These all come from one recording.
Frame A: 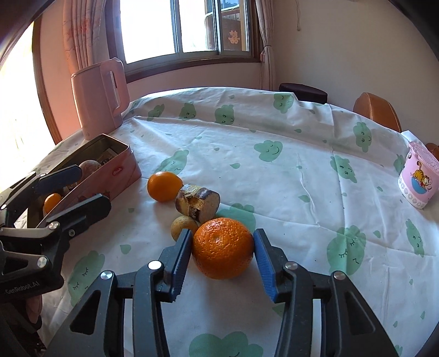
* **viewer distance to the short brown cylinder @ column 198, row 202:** 14.4 centimetres
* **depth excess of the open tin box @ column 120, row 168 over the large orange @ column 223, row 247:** 8.7 centimetres
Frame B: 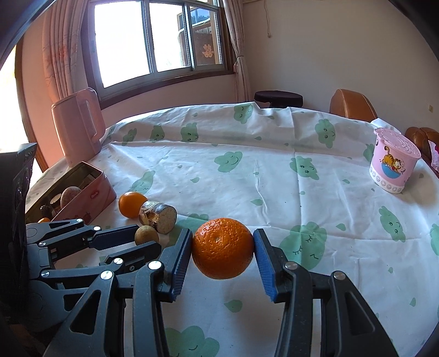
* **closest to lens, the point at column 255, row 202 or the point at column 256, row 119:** the point at column 255, row 202
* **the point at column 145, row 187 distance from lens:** 24.2 centimetres
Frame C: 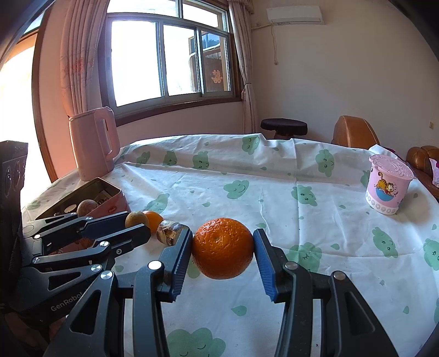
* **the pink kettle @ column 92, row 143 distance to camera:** 38.5 centimetres
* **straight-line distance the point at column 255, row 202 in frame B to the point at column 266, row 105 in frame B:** 214.2 centimetres
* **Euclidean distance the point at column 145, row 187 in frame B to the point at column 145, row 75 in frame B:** 138.7 centimetres
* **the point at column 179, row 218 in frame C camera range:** 24.7 centimetres
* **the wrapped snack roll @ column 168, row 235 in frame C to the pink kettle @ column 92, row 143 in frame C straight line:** 42.7 centimetres
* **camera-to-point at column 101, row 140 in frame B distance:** 43.4 centimetres
